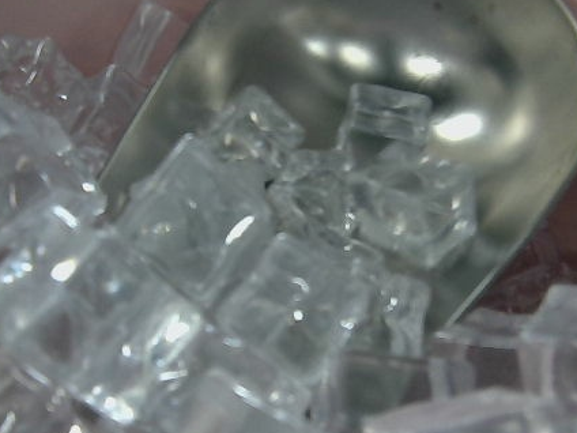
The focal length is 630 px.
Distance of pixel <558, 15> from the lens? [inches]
6.4 in
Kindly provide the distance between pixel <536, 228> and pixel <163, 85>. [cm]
10.4 cm
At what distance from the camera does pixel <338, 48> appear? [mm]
184 mm
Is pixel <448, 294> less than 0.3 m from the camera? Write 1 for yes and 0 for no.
1
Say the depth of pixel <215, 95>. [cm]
17.9 cm
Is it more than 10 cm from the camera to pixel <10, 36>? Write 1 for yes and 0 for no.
1
